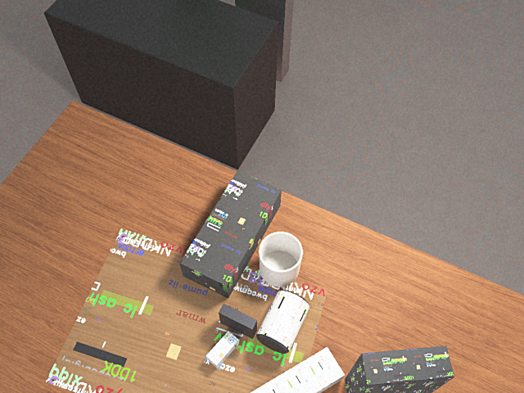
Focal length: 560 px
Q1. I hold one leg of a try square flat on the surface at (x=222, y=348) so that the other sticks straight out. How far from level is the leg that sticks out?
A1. 90 degrees

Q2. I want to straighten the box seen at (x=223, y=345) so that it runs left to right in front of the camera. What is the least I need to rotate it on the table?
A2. 50 degrees

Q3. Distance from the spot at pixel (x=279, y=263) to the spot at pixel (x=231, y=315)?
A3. 18.8 cm

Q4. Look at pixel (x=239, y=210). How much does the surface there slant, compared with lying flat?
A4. 0 degrees

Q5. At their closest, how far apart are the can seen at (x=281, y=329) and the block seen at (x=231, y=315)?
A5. 0.8 cm

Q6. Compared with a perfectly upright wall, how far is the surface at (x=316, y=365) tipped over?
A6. 90 degrees

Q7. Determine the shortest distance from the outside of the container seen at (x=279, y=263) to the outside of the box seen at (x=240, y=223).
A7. 2.2 cm

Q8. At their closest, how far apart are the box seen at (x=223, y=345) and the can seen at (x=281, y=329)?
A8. 3.6 cm

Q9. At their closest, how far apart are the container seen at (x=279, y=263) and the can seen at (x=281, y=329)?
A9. 2.4 cm

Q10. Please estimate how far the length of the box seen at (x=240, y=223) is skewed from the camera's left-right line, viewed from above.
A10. 63 degrees

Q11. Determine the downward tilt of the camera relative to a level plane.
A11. 60 degrees

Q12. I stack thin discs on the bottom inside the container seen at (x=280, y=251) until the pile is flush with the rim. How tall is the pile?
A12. 8.8 cm

